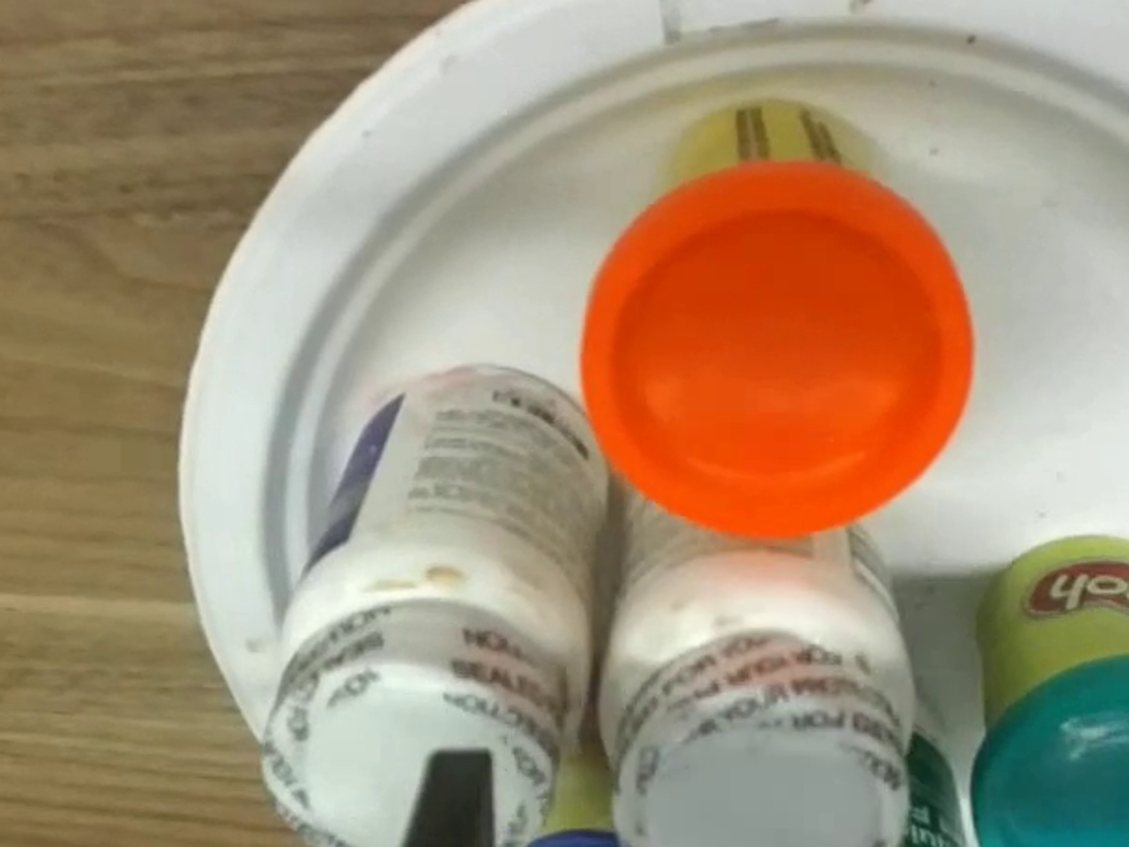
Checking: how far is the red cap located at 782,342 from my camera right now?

about 17.6 cm

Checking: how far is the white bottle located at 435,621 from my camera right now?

about 17.6 cm

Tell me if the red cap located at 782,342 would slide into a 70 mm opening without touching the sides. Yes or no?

yes

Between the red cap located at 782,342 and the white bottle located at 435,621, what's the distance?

about 5.8 cm

